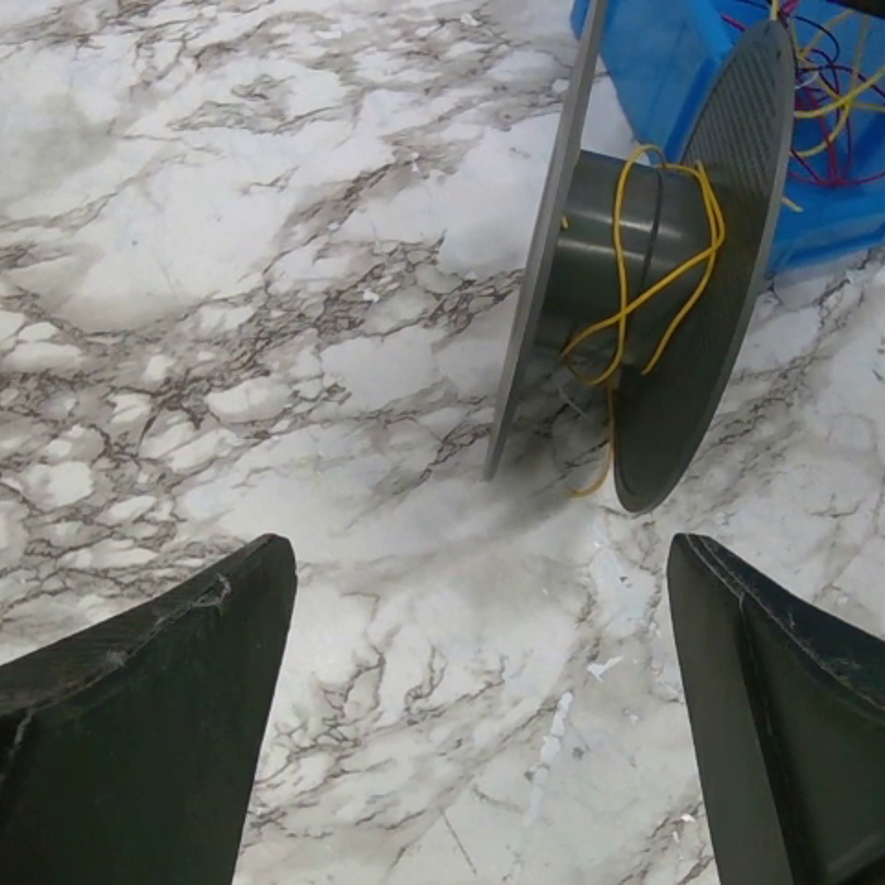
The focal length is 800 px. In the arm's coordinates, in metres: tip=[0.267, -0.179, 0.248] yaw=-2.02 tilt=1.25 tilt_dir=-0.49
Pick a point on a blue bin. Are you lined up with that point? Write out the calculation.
Blue bin: at (670, 37)
Where the gripper would land if lowered vertically: (433, 680)
Error right in the image ≈ 0.104 m
Error up in the image ≈ 0.309 m
Image right, in the arm's axes = (cos(yaw), sin(yaw)) = (cos(-2.02), sin(-2.02)) = (-0.434, -0.901)
Image up, in the arm's axes = (-sin(yaw), cos(yaw)) = (0.901, -0.434)
Move = error right × image right + error up × image up = 0.104 × (-0.434, -0.901) + 0.309 × (0.901, -0.434) = (0.233, -0.228) m
New position = tip + move = (0.267, -0.179) + (0.233, -0.228) = (0.500, -0.407) m
Length of the move = √(0.233² + (-0.228)²) = 0.326 m
Lined up (within 0.02 m)? 0.326 ≥ 0.02, so no
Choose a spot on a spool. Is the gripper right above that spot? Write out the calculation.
Spool: at (664, 397)
Where the gripper would land if lowered vertically: (433, 680)
Error right in the image ≈ 0.078 m
Error up in the image ≈ 0.092 m
Image right, in the arm's axes = (cos(yaw), sin(yaw)) = (cos(-2.02), sin(-2.02)) = (-0.434, -0.901)
Image up, in the arm's axes = (-sin(yaw), cos(yaw)) = (0.901, -0.434)
Move = error right × image right + error up × image up = 0.078 × (-0.434, -0.901) + 0.092 × (0.901, -0.434) = (0.049, -0.110) m
New position = tip + move = (0.267, -0.179) + (0.049, -0.110) = (0.316, -0.289) m
Length of the move = √(0.049² + (-0.110)²) = 0.120 m
Lined up (within 0.02 m)? 0.120 ≥ 0.02, so no
